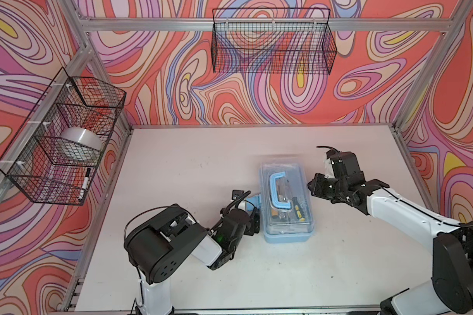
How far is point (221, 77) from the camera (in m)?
1.11
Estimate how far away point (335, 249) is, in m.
0.89
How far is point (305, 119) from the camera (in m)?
1.27
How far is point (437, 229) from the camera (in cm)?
48.4
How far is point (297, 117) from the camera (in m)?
1.25
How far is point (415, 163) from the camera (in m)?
1.17
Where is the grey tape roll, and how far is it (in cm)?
(82, 143), 72.6 cm
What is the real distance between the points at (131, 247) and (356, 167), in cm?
53.4
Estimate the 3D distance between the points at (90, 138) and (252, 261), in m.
0.58
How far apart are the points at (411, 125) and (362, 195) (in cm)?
73.0
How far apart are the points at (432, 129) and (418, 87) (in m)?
0.18
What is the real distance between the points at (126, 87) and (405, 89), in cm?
111.9
